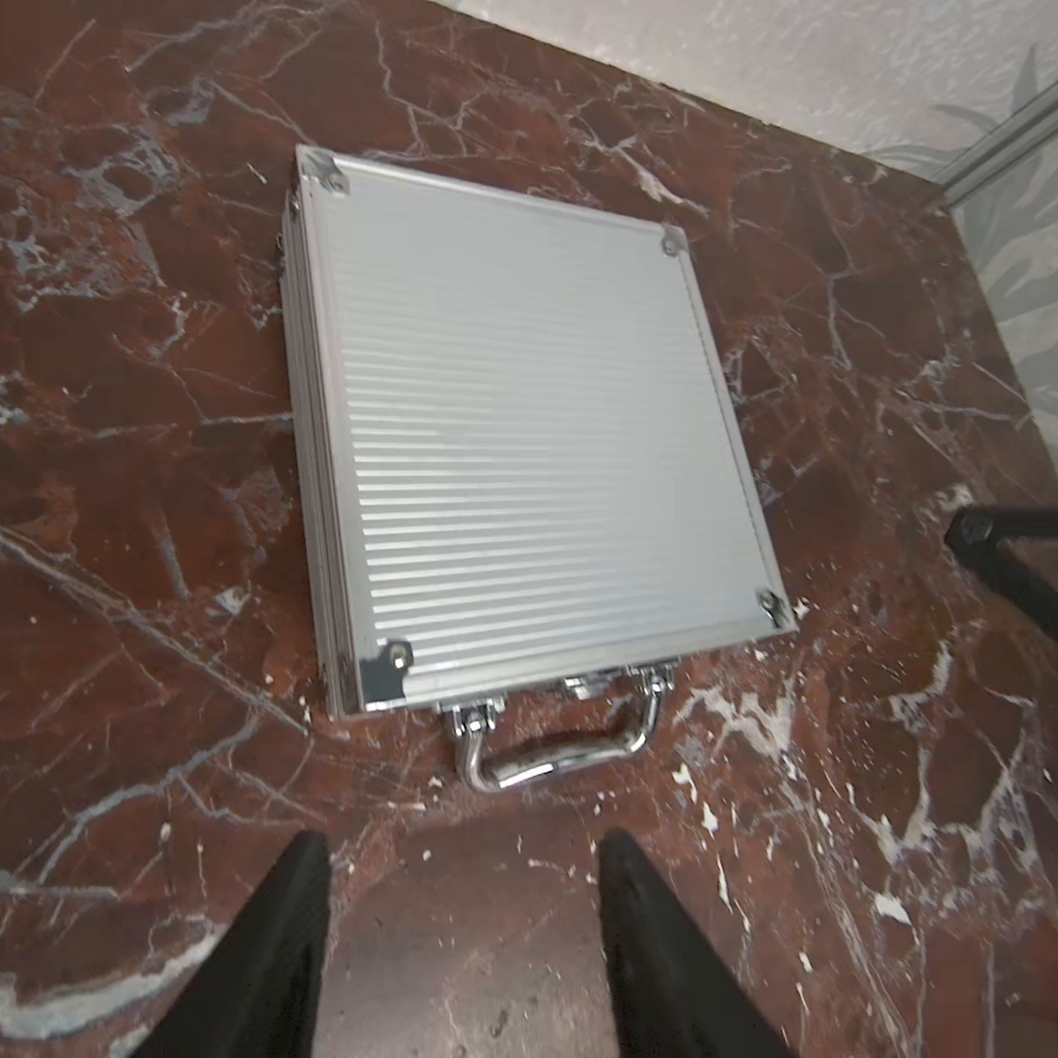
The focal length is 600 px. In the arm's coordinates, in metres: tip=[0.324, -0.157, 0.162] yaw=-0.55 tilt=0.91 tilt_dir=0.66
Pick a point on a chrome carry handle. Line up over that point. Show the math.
Chrome carry handle: at (490, 777)
Spot straight below the gripper: (293, 805)
Error right in the image ≈ 0.080 m
Error up in the image ≈ 0.009 m
Image right, in the arm's axes = (cos(yaw), sin(yaw)) = (cos(-0.55), sin(-0.55)) = (0.853, -0.523)
Image up, in the arm's axes = (-sin(yaw), cos(yaw)) = (0.523, 0.853)
Move = error right × image right + error up × image up = 0.080 × (0.853, -0.523) + 0.009 × (0.523, 0.853) = (0.073, -0.034) m
Goal = tip + move = (0.324, -0.157) + (0.073, -0.034) = (0.397, -0.191) m
Length of the move = √(0.073² + (-0.034)²) = 0.081 m
Lined up to begin with (within 0.02 m)? 0.081 ≥ 0.02, so no
